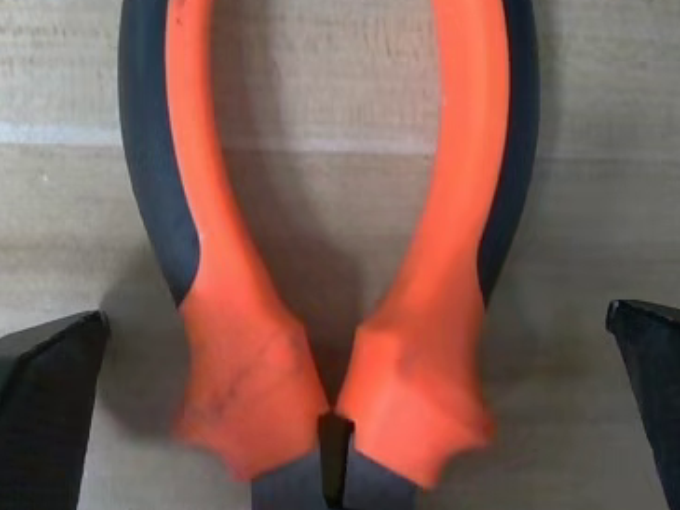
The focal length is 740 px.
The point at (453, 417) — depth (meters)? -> 0.095 m or so.
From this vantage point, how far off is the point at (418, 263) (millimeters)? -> Depth: 102 mm.
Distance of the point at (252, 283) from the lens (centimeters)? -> It's about 9.6 cm away.
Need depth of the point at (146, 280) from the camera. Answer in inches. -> About 4.2 in from the camera.
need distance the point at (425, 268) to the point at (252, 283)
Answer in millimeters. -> Looks like 24 mm.
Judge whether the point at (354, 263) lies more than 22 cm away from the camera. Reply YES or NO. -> NO
